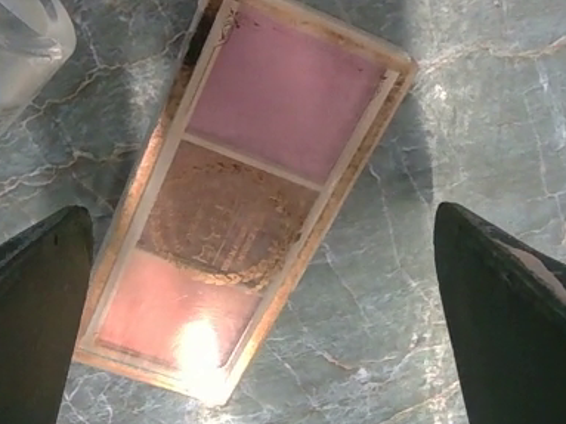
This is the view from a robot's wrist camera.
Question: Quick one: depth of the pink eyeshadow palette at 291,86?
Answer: about 13.7 cm

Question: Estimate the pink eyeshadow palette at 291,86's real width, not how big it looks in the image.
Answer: about 4.8 cm

